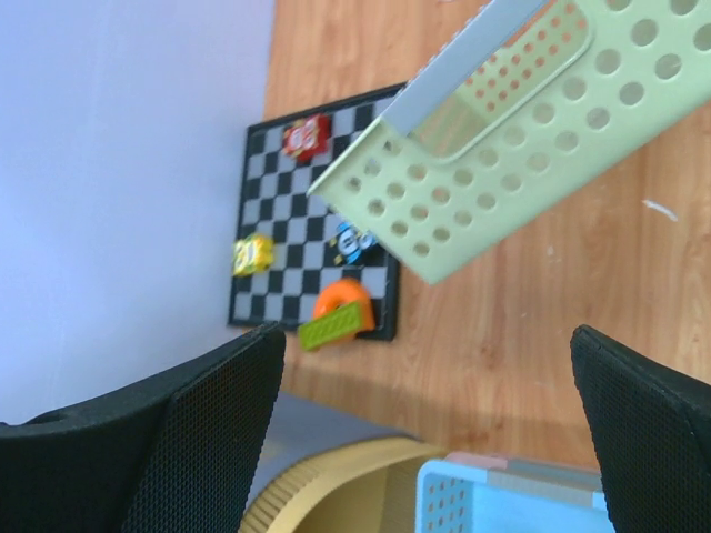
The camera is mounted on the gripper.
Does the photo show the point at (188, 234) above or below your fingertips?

In the photo, the point at (188, 234) is above the fingertips.

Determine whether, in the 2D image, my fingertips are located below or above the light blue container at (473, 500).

In the 2D image, the fingertips are above the light blue container at (473, 500).

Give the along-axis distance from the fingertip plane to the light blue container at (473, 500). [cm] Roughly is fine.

Depth-wise, along the approach, the light blue container lies in front of the fingers by 5 centimeters.

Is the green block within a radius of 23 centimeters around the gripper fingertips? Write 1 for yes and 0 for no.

0

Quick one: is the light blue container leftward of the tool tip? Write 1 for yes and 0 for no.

0

